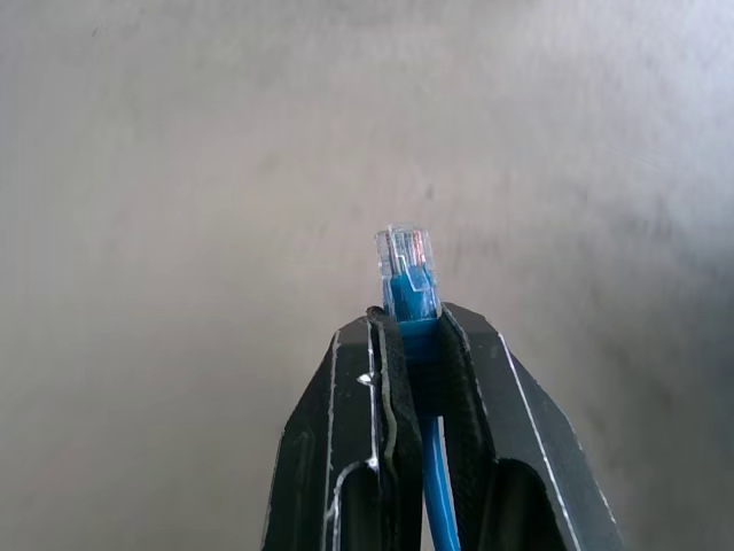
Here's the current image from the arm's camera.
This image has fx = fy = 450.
The point at (372, 419) lies at roughly 62 millimeters from the camera.
Comparing the point at (660, 284) and the point at (619, 113), the more distant object is the point at (619, 113).
Straight-line distance, the point at (186, 351) to the point at (545, 196): 118 millimeters.
